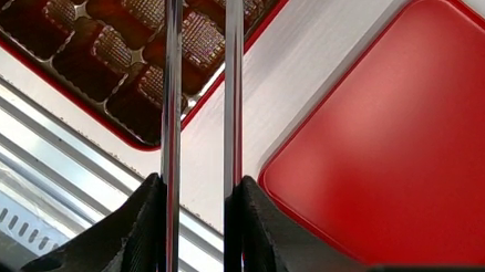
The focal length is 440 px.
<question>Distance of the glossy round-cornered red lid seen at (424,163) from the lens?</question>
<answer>11.8 inches or so.</answer>
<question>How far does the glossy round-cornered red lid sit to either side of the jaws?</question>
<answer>For the glossy round-cornered red lid: 6.0 inches to the right.</answer>
